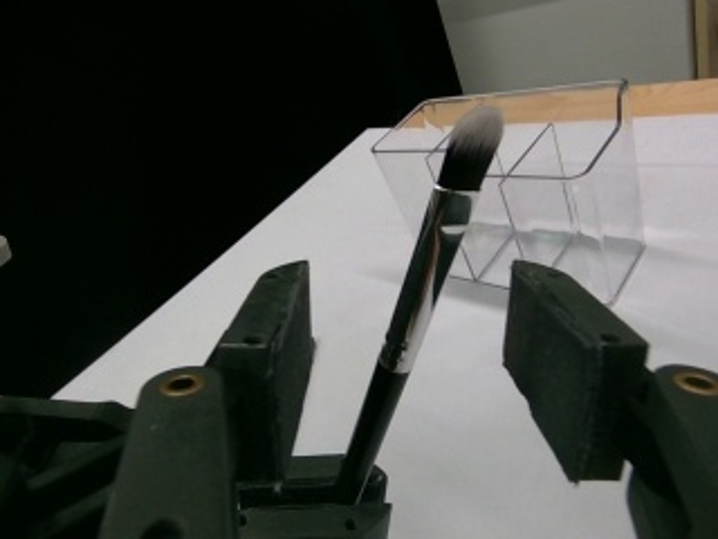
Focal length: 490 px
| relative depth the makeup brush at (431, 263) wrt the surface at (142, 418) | 2.7 centimetres |
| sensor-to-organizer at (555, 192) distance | 22.2 centimetres |
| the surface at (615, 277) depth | 25.6 centimetres |
